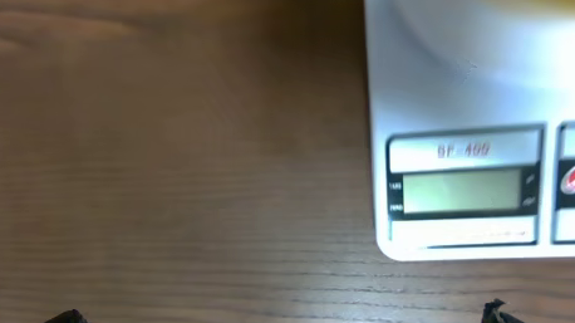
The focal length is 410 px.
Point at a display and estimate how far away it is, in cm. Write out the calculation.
Pixel: (481, 189)
Edges: (404, 193), (520, 188)
Apparent size = √((520 - 404)² + (193 - 188)²) = 116 px
Physical size ≈ 5.1 cm
Depth = focal length · physical size / apparent size = 410 · 5.1 / 116 = 18.0 cm
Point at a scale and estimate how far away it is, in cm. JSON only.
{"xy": [526, 87], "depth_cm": 17.0}
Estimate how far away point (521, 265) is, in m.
0.203
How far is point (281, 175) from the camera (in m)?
0.217
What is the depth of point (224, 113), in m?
0.218
